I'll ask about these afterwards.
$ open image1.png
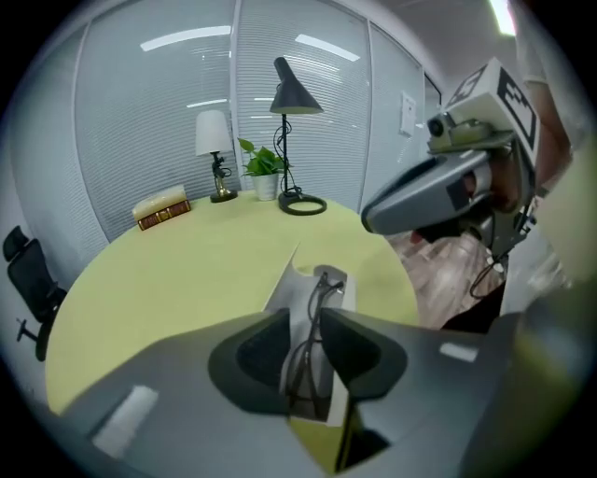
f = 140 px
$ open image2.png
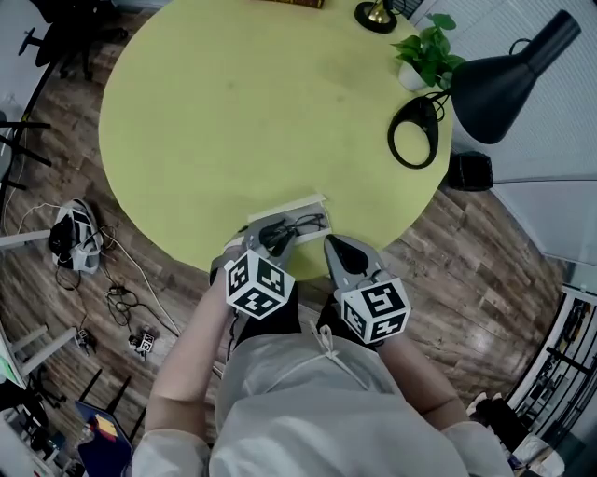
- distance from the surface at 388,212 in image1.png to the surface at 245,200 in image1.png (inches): 21.9
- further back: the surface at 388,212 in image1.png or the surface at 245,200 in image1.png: surface at 245,200 in image1.png
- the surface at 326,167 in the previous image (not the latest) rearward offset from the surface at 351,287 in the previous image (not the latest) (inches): 32.9
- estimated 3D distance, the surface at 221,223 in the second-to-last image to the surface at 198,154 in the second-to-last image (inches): 13.7
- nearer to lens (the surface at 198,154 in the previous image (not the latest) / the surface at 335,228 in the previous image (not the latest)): surface at 335,228 in the previous image (not the latest)
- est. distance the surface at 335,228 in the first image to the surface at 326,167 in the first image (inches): 34.0
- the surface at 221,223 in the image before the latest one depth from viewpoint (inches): 14.6
